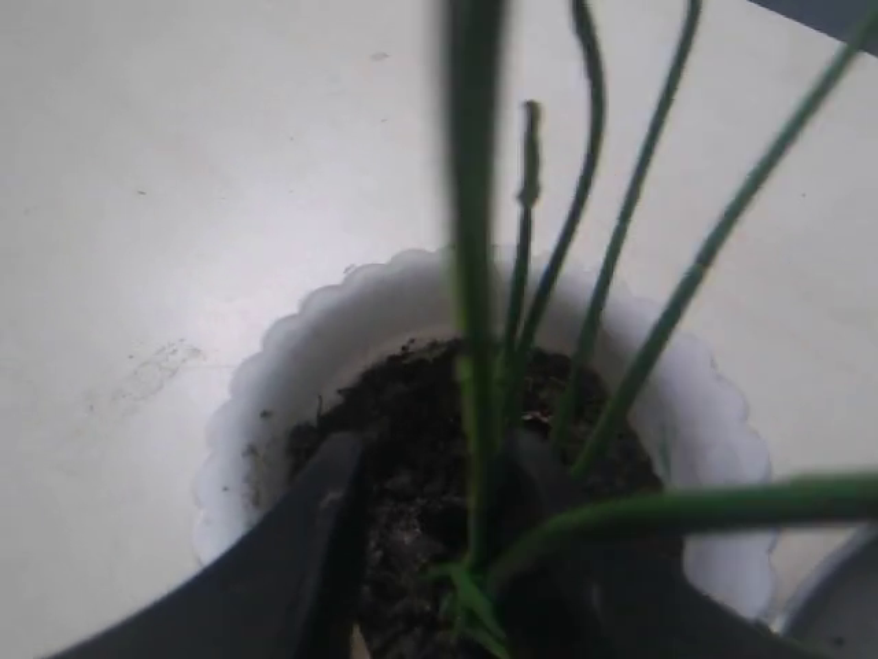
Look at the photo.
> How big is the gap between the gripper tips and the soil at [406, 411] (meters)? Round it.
0.06
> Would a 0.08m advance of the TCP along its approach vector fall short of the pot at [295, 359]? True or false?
False.
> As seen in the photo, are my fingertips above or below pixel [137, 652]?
Above.
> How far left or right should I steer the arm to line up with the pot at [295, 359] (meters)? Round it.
0.04 left
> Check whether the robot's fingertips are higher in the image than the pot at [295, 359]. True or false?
False.
